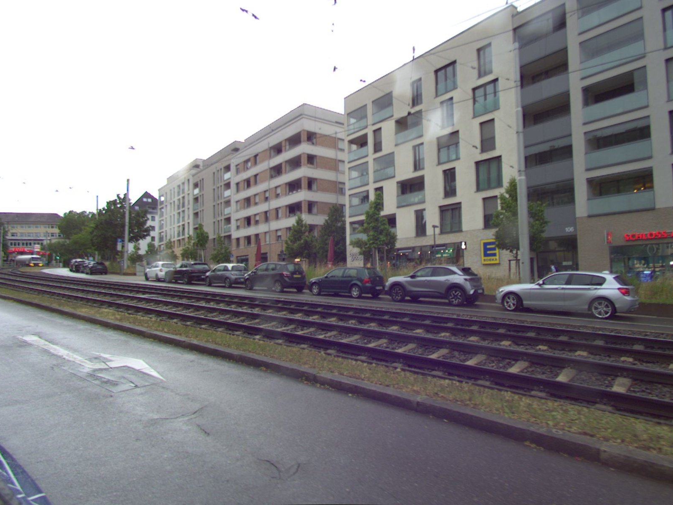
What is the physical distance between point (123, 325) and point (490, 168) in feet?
96.0

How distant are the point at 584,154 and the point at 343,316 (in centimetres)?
2295

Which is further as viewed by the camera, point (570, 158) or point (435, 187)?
point (435, 187)

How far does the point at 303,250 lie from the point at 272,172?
74.4 feet

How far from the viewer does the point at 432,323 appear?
11.0 metres

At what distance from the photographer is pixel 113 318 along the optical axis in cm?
967

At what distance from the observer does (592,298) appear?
13.1 m

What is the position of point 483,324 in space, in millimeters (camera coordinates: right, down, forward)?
(3586, 1702, 10251)

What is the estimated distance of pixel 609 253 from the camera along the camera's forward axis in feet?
82.6

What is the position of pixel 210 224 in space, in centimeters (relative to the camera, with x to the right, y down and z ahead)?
(-2271, -500, 7538)

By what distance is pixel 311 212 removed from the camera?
189 ft

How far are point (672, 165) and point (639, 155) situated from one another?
1668 mm

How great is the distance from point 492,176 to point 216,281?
70.2 feet

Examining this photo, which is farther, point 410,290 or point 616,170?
point 616,170

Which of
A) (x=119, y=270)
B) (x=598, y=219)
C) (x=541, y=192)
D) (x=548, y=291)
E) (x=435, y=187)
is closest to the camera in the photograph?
(x=548, y=291)

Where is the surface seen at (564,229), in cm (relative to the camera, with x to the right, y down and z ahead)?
(1487, -145, 2744)

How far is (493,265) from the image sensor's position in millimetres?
31086

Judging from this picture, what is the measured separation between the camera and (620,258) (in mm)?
24792

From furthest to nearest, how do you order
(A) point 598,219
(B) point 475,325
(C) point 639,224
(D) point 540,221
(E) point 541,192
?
(E) point 541,192 → (A) point 598,219 → (C) point 639,224 → (D) point 540,221 → (B) point 475,325

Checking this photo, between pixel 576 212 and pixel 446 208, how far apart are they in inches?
409

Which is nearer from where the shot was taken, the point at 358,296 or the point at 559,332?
the point at 559,332

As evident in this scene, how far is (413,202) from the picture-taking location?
3730 cm

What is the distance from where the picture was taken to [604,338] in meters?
8.57
